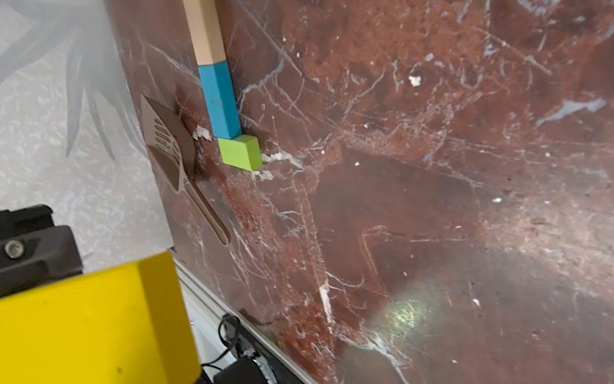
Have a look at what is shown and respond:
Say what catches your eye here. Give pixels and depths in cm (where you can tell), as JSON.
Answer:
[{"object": "brown slotted spatula", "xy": [168, 139]}, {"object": "plain tan wooden block", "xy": [205, 16], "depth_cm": 32.5}, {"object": "teal wooden block", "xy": [221, 100], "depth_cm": 34.7}, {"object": "lime-green wooden block", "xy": [242, 151], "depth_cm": 35.1}]

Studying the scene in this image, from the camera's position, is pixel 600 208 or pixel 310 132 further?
pixel 310 132

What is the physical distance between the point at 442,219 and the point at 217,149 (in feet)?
0.822

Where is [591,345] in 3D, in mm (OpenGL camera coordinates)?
(120, -63, -202)

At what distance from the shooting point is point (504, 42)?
0.186 m

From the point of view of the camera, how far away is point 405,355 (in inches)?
11.85

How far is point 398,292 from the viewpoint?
284mm

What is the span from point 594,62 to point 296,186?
199mm

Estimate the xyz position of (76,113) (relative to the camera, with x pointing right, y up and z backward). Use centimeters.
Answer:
(-35.6, 11.3, -58.1)

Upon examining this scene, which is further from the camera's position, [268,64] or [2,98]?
[2,98]

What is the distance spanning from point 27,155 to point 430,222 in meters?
0.575

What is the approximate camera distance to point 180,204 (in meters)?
0.575

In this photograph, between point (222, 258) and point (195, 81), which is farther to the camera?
point (222, 258)

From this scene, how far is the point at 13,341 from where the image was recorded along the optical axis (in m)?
0.089

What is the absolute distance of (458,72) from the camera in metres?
0.204

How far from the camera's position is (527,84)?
0.185m

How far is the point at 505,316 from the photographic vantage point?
0.752ft

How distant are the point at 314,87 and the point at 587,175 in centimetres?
15.2
